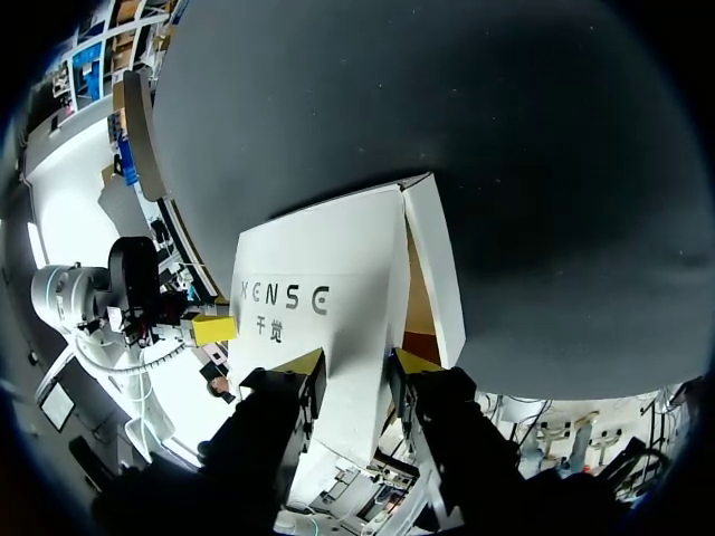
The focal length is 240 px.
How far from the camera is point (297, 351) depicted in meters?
0.136

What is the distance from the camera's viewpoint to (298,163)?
0.605 ft

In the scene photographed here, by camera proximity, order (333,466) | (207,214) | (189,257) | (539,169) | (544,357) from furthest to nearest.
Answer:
1. (333,466)
2. (189,257)
3. (207,214)
4. (544,357)
5. (539,169)

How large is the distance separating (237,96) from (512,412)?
137.3 cm

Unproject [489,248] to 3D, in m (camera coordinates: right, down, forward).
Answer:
(0.081, -0.013, 0.132)

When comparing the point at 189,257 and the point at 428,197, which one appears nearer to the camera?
the point at 428,197

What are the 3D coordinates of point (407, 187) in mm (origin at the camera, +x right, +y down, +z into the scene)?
(23, -39, 107)

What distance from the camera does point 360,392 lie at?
0.353 feet

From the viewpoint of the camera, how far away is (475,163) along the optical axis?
11.1 centimetres

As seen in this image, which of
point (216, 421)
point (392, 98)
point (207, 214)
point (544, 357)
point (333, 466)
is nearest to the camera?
point (392, 98)

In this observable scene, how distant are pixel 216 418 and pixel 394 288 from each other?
374.8 cm

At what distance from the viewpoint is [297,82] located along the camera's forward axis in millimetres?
137

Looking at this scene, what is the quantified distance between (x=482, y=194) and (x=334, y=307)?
10.4cm

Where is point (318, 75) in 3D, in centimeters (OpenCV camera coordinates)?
(-3.0, -14.0, 12.6)

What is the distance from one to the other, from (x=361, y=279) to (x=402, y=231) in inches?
1.17

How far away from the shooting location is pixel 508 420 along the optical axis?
83.3 cm

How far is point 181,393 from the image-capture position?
2229 mm

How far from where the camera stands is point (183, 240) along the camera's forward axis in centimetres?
101.3

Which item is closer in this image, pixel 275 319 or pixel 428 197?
pixel 428 197

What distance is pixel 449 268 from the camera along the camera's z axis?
0.466ft

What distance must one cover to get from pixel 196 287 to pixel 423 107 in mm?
1363

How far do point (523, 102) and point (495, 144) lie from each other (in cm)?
3.1

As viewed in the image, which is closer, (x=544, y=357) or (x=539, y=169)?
(x=539, y=169)
